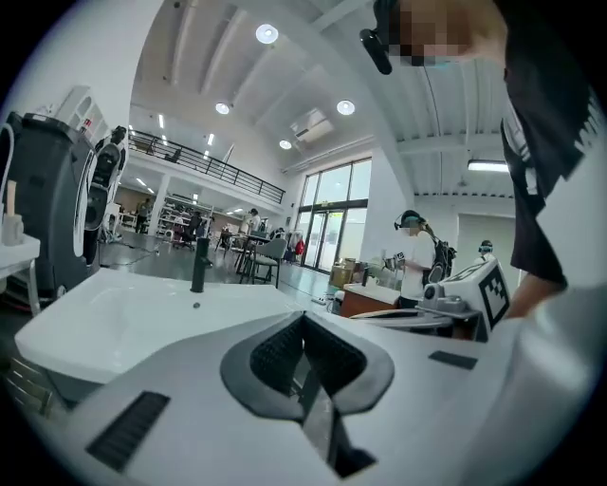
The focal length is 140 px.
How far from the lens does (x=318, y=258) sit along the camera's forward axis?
5456 millimetres

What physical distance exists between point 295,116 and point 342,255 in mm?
5441

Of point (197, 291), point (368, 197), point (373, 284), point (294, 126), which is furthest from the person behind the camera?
point (294, 126)

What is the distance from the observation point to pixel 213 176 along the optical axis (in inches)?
190.20

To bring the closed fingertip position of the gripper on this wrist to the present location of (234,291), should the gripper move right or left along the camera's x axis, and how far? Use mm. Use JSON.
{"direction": "left", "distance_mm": 288}

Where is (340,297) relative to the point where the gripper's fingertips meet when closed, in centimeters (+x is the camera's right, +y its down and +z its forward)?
(47.7, 69.2, 171.6)

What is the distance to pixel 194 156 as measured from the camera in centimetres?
431.6

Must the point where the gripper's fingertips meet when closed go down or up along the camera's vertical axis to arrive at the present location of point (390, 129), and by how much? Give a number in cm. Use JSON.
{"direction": "up", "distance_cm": 157.4}

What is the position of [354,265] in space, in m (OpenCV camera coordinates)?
(1.358, 0.619, 3.721)

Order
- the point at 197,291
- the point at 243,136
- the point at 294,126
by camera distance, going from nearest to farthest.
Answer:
the point at 197,291 → the point at 294,126 → the point at 243,136

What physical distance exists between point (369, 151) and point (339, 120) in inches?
59.35

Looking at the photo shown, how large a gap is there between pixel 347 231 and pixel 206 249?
4.77 metres

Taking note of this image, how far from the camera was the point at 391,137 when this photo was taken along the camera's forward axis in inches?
59.30

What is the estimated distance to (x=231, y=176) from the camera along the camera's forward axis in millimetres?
5330

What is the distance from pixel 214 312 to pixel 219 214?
6.58 m

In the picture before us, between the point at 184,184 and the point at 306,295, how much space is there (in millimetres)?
6168

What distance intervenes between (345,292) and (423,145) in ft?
7.37

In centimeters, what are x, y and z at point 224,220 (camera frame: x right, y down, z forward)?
(-355.2, -97.2, 584.6)

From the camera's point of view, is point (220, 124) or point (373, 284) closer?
point (373, 284)

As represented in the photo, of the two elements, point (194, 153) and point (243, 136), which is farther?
point (243, 136)

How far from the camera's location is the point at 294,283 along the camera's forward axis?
114.21 inches

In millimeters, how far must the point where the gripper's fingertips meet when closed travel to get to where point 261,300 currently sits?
478

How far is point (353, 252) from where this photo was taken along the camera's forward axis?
14.743ft

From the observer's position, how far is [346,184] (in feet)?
16.76

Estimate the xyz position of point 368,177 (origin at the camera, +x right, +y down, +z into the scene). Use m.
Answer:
(2.246, -2.256, 4.496)

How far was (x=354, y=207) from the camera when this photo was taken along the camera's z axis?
4.71m

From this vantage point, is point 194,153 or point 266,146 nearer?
point 194,153
